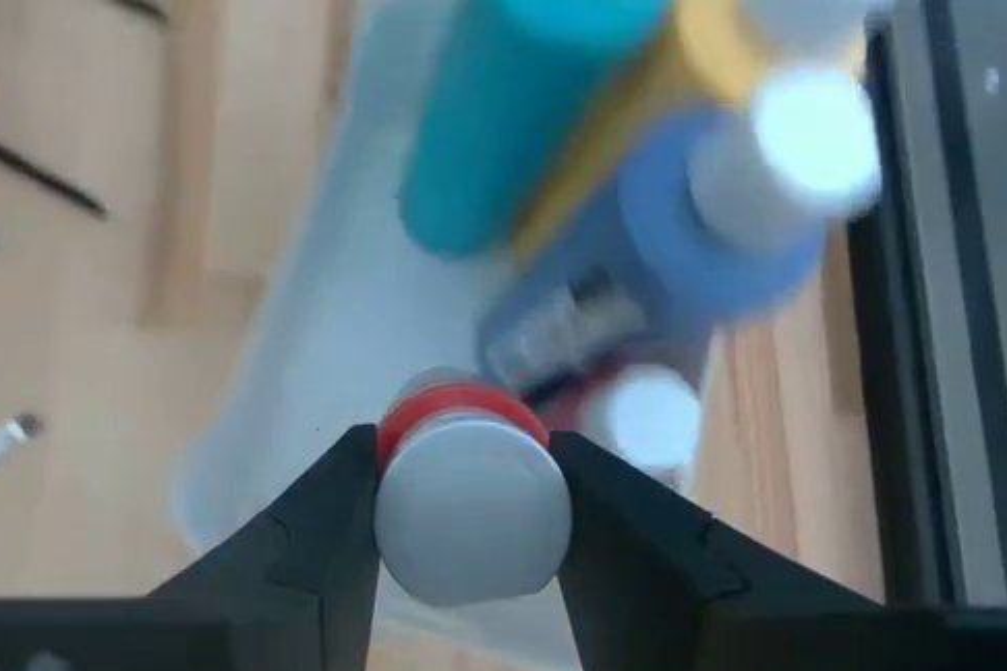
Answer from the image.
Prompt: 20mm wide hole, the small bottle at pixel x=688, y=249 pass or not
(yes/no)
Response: No

